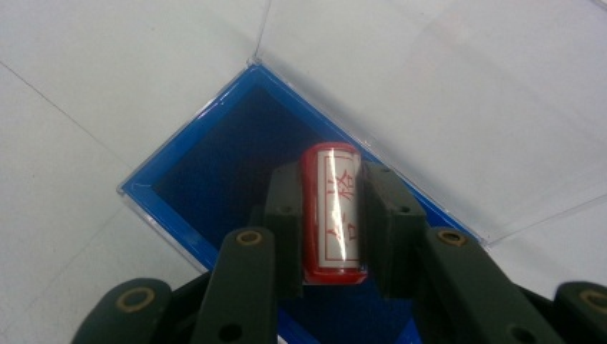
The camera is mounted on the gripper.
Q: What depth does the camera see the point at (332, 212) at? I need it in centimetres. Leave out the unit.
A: 9.5
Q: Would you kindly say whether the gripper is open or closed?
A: The gripper is closed around an object it is holding between its fingers.
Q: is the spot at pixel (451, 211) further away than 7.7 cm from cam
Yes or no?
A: yes
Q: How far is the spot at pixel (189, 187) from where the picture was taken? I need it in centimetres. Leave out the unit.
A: 13.0
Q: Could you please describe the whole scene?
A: A black gripper holds a small red cylindrical object with a white label bearing red characters. Below it is a blue, square, shallow container with clear plastic edges, resting on a pale surface. A clear plastic panel, which looks like an open lid, extends from the container's upper right side.
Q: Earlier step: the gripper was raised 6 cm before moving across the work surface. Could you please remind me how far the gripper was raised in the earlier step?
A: 6 cm
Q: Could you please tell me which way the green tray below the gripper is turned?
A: The tray is actually blue rather than green, and it is turned diagonally in the view.
